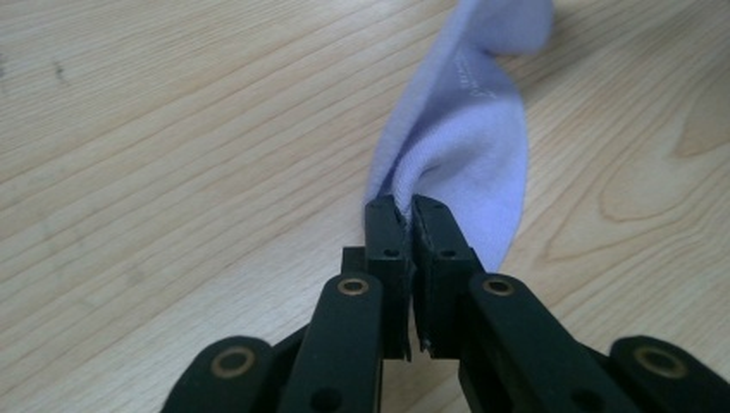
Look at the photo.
For the spot at (448, 363) and the spot at (290, 171), whose distance to the camera is larger?
The spot at (290, 171)
Estimate the real-world distance between the spot at (584, 296) and the spot at (334, 66).
0.127 m
As seen in the photo, which lies farther from the camera: the spot at (188, 355) or the spot at (136, 155)?
The spot at (136, 155)
Which is farther out, the spot at (334, 66) or the spot at (584, 296)?
The spot at (334, 66)
